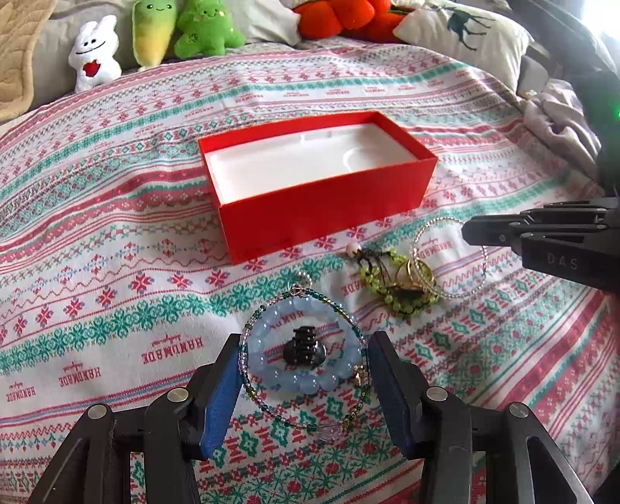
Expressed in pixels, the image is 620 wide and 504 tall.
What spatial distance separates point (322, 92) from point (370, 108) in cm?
7.7

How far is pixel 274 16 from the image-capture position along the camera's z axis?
56.5 centimetres

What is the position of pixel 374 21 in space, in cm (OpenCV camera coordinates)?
(19.3, -71.7, 61.7)

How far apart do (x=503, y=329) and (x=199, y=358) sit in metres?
0.20

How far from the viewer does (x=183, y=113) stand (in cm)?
32.2

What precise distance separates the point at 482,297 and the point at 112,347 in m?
0.26

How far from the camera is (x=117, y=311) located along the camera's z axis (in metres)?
0.15

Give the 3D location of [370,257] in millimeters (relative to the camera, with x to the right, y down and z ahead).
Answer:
(43, -2, 202)

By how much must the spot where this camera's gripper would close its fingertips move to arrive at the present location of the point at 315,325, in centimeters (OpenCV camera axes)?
(0.3, 0.6, 4.7)

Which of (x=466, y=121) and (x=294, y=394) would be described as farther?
(x=466, y=121)

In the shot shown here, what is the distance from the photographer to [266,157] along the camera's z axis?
224 millimetres

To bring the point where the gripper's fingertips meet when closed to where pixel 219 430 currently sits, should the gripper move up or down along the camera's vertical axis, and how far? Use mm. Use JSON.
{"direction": "down", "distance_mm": 18}

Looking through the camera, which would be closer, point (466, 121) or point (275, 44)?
point (466, 121)

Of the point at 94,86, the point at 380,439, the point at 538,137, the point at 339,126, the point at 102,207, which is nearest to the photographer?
the point at 380,439

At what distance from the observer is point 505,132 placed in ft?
1.28

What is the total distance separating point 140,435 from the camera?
5.7 cm

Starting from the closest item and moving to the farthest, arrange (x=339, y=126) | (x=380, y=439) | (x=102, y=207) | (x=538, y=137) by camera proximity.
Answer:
(x=380, y=439) < (x=102, y=207) < (x=339, y=126) < (x=538, y=137)

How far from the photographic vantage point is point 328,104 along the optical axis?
0.37 metres

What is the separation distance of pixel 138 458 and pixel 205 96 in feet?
1.37

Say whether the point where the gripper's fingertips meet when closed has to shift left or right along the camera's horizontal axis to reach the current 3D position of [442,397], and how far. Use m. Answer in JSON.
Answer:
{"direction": "right", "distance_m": 0.038}

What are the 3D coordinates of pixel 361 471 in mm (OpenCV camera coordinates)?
(27, 110, 117)

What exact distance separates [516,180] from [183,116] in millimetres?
458

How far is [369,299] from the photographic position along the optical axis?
0.619 feet

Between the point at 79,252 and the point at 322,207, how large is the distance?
0.649 feet

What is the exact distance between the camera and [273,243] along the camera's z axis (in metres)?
0.20

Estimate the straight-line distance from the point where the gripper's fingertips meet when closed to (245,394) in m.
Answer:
0.06

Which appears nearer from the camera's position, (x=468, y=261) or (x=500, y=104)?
(x=468, y=261)
